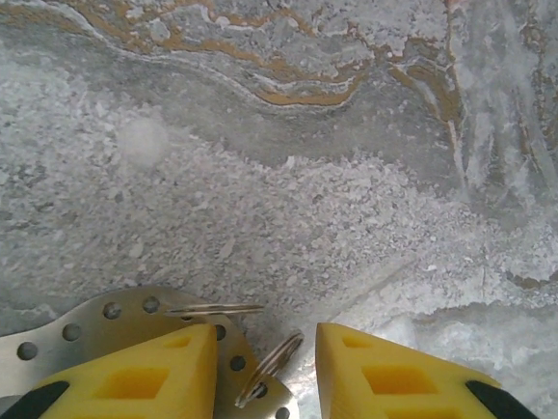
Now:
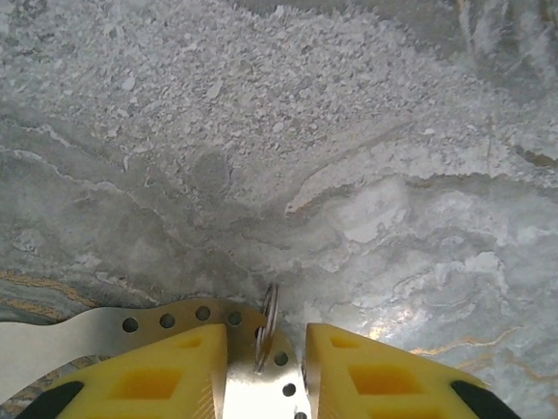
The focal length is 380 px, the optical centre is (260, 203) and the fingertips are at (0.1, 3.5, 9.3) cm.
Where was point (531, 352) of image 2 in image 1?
out of view
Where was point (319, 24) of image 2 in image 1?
[328, 172]
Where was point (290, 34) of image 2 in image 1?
[301, 184]
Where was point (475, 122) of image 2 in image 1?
[471, 253]
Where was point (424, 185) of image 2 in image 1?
[429, 321]
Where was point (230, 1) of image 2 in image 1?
[242, 155]
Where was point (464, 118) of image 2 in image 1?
[461, 251]
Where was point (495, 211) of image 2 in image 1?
[492, 337]
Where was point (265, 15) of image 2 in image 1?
[276, 167]
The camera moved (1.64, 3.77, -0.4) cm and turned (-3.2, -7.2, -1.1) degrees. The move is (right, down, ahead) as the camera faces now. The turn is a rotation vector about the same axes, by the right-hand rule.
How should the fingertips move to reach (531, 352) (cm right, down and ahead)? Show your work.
In image 1: out of view, so can't triangulate
Estimated depth ≈ 12.8 cm
Right of the camera ≈ 9.3 cm
Down from the camera ≈ 5.1 cm
From the fingertips = (right, down, depth) - fingertips = (9.3, 5.1, 12.8) - (0.1, 3.5, 9.3) = (9.2, 1.6, 3.5) cm
Would closing now pinch that exact spot? no
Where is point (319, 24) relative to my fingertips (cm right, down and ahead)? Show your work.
In image 1: (328, 172)
Lens distortion: small
Corrected for the turn = (328, 172) rotated by (3.2, 7.2, 1.1) degrees = (380, 151)
Shift in y = 151 - 24 = 127 px
Pixels from centre = 151 - 203 = -52 px
Depth = (focal length × move down - pixels from centre × move ahead) / shift = (380 × 3.77 - (-52) × (-0.4)) / 127 = (1432.6 - 20.8) / 127 = 1411.8 / 127 = 11.1 cm
Right of the camera = (x - centre x) × depth / focal length = (319 - 260) × 11.1 / 380 = 1.7 cm
Down from the camera = (y - centre y) × depth / focal length = (24 - 203) × 11.1 / 380 = -5.2 cm
From the fingertips = (right, down, depth) - fingertips = (1.7, -5.2, 11.1) - (0.1, 3.5, 9.3) = (1.6, -8.7, 1.8) cm
Would closing now pinch that exact spot? no
